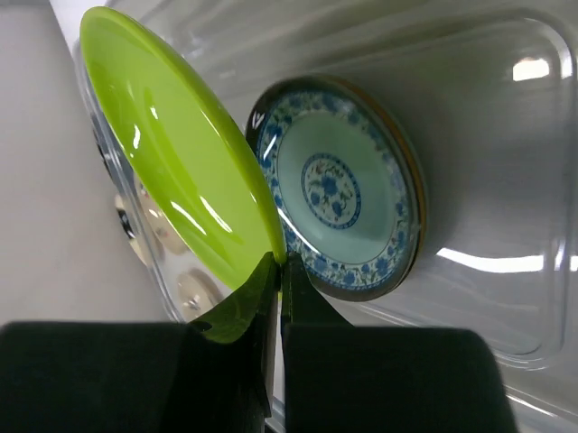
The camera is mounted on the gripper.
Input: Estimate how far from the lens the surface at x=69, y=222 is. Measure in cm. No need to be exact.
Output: roughly 69 centimetres
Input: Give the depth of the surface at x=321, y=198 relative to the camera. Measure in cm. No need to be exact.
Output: roughly 25 centimetres
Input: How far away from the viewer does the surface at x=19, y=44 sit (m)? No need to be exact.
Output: roughly 0.62 metres
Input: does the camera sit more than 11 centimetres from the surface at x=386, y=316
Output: yes
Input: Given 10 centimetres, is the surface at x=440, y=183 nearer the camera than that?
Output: no
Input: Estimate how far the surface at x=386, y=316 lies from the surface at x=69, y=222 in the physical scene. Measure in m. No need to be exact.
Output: roughly 0.67 metres
